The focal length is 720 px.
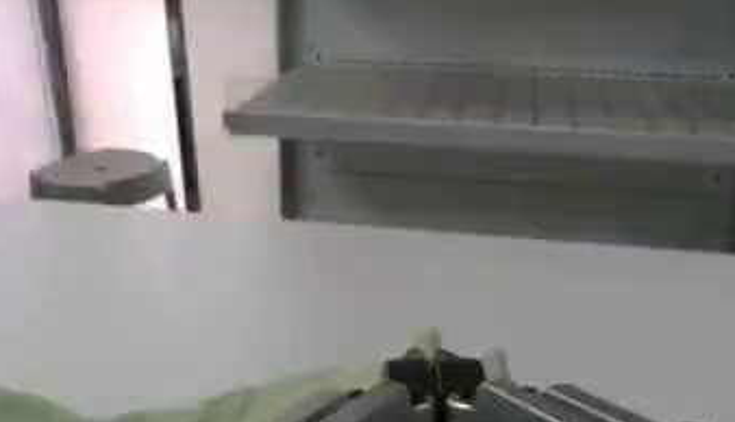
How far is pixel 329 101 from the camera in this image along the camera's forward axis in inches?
46.51

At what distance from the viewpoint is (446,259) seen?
493 millimetres

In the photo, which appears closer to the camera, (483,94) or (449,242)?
(449,242)

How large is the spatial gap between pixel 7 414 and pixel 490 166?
1.171m

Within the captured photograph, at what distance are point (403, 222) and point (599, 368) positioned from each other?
113.5cm

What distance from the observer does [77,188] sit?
5.086 ft

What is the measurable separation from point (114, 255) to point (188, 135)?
1.842 ft

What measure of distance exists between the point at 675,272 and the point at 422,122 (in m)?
0.631

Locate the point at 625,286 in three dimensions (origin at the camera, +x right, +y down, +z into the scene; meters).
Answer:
(0.167, 0.049, 0.456)

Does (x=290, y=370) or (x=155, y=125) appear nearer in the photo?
(x=290, y=370)

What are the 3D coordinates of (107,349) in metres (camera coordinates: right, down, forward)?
(-0.140, 0.075, 0.398)

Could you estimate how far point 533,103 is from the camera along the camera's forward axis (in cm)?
116.1

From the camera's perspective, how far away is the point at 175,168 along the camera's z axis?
185.1 cm

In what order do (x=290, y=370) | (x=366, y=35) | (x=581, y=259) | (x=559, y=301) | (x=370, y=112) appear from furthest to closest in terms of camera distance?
(x=366, y=35)
(x=370, y=112)
(x=581, y=259)
(x=559, y=301)
(x=290, y=370)

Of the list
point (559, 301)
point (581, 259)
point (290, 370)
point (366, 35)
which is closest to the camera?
point (290, 370)

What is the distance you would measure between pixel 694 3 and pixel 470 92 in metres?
0.446

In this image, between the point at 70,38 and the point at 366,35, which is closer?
the point at 366,35

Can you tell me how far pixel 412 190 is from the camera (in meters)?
1.479

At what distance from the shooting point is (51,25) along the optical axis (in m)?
1.819

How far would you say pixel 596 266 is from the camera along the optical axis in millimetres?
484

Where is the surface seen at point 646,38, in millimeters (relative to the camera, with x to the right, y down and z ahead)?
(515, -318, 1294)

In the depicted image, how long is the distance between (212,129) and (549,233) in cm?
85.3

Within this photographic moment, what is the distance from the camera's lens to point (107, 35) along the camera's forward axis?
70.83 inches
